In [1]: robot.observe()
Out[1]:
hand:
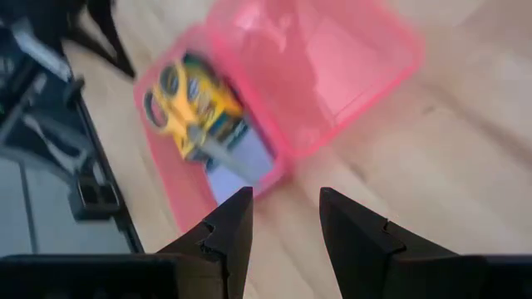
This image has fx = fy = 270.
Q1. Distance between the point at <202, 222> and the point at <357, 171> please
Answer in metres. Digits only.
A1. 0.178

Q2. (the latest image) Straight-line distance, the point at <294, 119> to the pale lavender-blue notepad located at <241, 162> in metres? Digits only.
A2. 0.067

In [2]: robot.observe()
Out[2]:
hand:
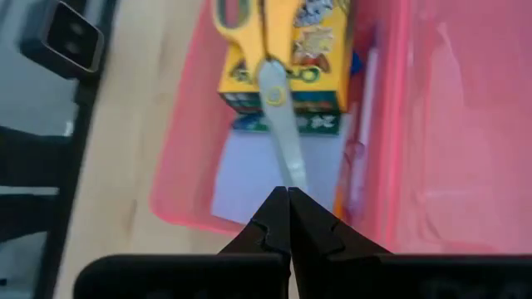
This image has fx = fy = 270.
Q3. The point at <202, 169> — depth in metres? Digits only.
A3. 0.192

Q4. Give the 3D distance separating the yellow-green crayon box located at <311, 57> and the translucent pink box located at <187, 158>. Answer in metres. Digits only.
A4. 0.112

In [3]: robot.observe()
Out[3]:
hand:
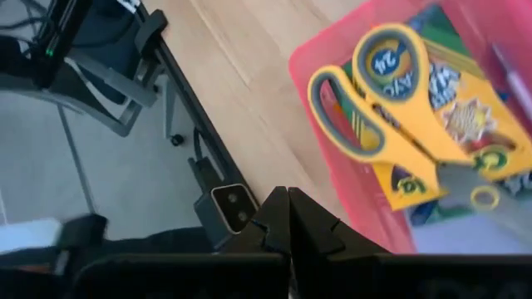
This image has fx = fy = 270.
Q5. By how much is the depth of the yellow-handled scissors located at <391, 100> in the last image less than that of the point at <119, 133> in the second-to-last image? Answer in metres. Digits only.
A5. 0.064

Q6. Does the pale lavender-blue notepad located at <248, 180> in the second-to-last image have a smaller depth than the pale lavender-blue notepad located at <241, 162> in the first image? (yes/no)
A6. Yes

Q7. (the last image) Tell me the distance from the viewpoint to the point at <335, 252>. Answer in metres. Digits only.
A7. 0.058

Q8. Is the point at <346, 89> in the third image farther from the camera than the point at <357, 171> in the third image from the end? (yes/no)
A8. No

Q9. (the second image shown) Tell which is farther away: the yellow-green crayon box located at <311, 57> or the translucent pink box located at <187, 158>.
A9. translucent pink box

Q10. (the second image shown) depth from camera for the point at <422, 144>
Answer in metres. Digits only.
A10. 0.162

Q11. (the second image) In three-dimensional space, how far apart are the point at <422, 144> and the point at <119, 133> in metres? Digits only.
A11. 0.221

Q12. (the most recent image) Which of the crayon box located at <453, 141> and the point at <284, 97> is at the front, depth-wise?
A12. crayon box located at <453, 141>

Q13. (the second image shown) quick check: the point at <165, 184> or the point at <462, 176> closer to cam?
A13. point at <462, 176>

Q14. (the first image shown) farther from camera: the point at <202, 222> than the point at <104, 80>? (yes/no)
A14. No

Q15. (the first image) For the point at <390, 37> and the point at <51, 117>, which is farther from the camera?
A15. point at <51, 117>

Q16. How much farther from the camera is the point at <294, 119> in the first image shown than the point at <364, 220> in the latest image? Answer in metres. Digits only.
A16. 0.057

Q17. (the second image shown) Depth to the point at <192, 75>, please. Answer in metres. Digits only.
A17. 0.217

